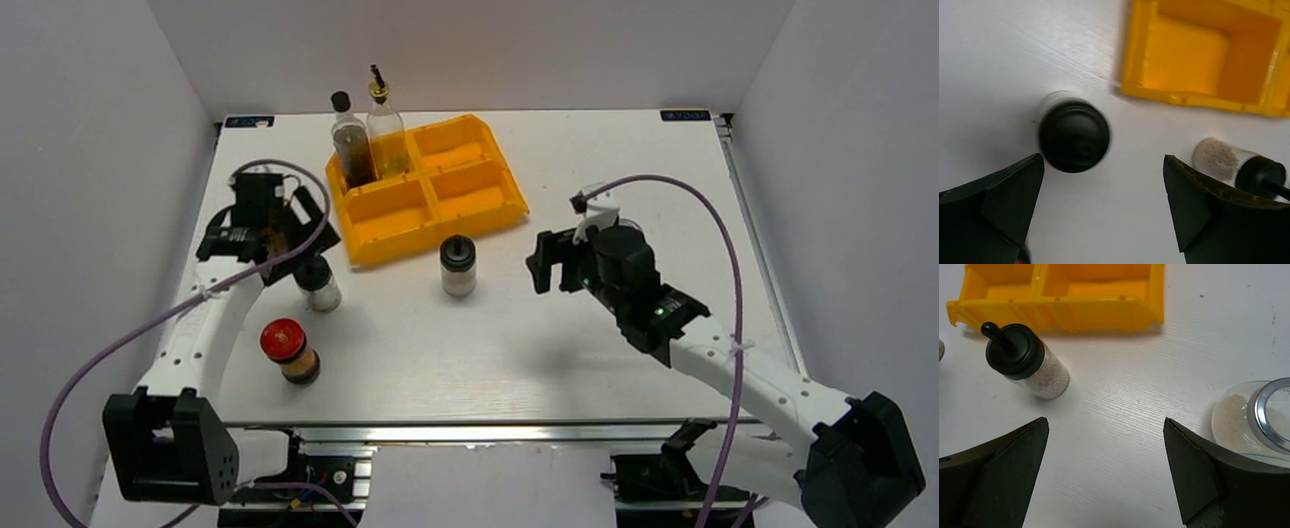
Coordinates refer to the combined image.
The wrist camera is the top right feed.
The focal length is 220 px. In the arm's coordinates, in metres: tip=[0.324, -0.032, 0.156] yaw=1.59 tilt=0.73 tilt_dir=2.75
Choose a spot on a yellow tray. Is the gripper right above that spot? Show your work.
Yellow tray: at (1196, 99)
Spot straight below the gripper: (1092, 146)
Offset right in the picture ≈ 0.130 m
Offset up in the picture ≈ 0.033 m
Picture right, in the arm's axes = (cos(yaw), sin(yaw)) = (cos(1.59), sin(1.59)) = (-0.019, 1.000)
Picture up, in the arm's axes = (-sin(yaw), cos(yaw)) = (-1.000, -0.019)
Move = offset right × picture right + offset up × picture up = 0.130 × (-0.019, 1.000) + 0.033 × (-1.000, -0.019) = (-0.035, 0.129) m
Goal = tip + move = (0.324, -0.032) + (-0.035, 0.129) = (0.289, 0.097) m
Length of the move = √((-0.035)² + 0.129²) = 0.134 m
Lined up (within 0.02 m)? 0.134 ≥ 0.02, so no
